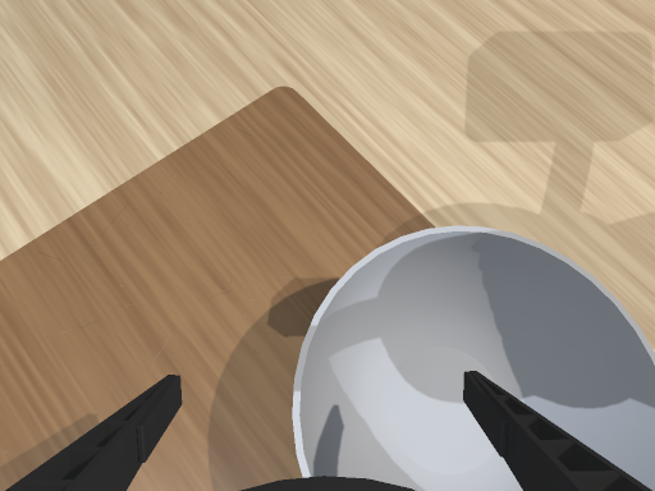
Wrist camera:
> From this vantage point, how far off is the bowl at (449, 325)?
Approx. 9.9 inches.
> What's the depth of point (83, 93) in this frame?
Approx. 12.1 inches.
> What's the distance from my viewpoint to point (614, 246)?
Approx. 11.2 inches.
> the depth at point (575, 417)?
Approx. 8.7 inches.
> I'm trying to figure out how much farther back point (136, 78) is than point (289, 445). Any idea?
Approx. 3.3 inches.
